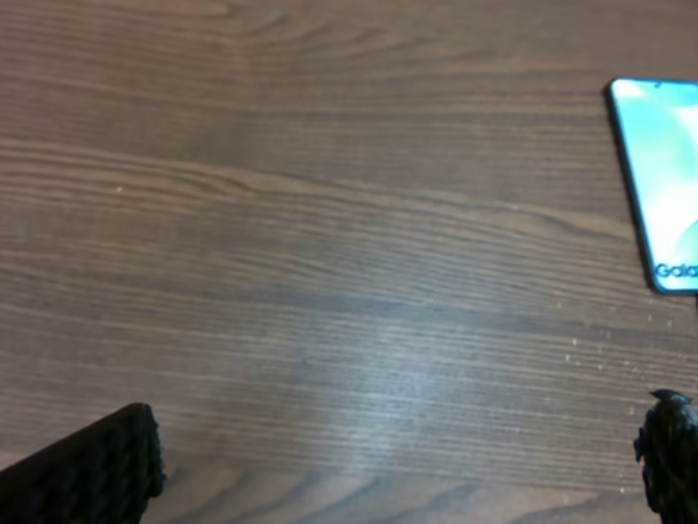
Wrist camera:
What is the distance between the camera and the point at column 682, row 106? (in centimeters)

31.3

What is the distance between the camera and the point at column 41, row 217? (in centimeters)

26.7

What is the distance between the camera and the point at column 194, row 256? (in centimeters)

26.5

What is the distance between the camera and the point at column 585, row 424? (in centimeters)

24.8

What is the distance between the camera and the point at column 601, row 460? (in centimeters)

24.2

